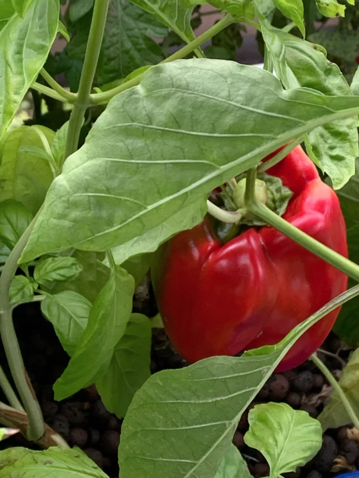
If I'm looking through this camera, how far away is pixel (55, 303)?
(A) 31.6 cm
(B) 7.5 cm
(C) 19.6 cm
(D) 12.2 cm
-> (A)
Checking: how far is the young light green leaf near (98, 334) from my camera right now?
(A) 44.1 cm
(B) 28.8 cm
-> (B)
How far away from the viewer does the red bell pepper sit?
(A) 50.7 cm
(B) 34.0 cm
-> (B)
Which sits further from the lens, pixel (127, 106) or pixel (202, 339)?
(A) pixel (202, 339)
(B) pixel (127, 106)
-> (A)
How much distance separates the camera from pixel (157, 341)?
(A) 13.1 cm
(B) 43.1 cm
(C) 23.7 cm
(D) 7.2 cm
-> (B)
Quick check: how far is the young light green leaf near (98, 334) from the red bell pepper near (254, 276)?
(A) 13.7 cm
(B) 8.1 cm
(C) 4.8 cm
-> (B)
